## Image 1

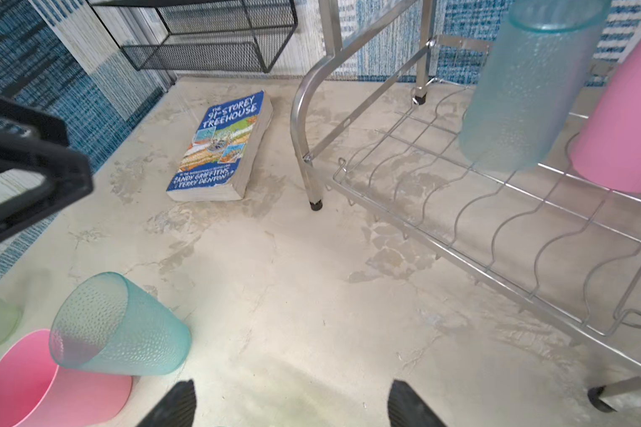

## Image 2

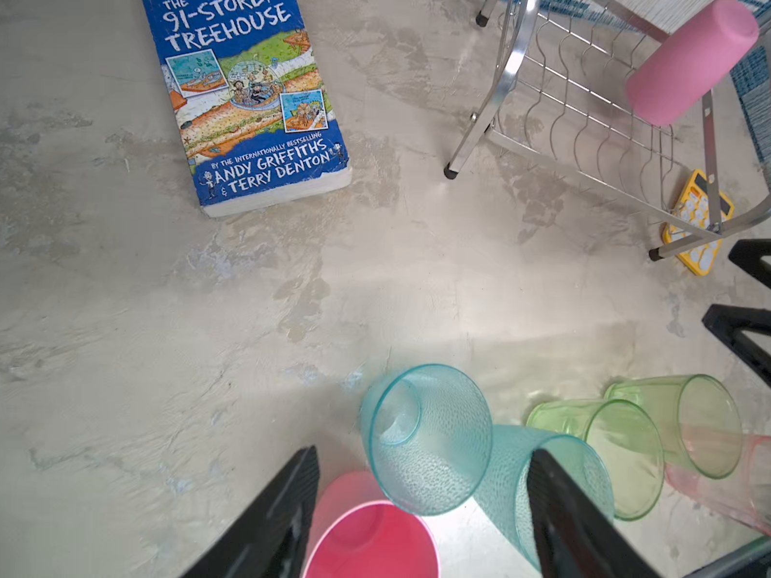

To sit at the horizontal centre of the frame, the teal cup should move left.
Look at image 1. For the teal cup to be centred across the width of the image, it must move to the right.
